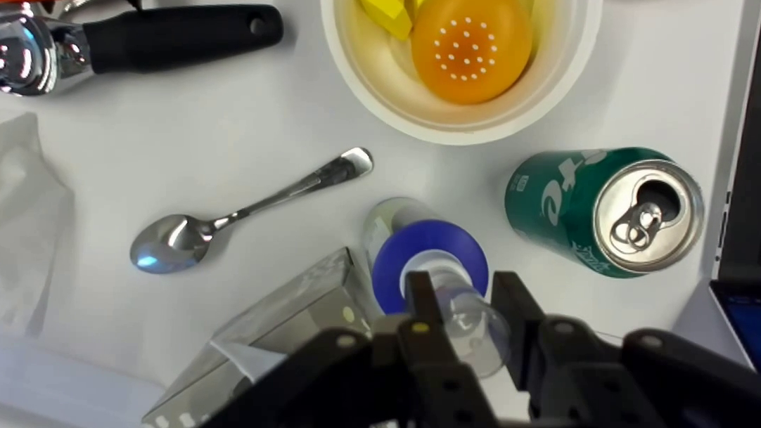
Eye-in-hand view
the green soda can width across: 6.2 cm
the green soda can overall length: 11.7 cm
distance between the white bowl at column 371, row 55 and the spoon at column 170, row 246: 18.2 cm
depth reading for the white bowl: 32.0 cm
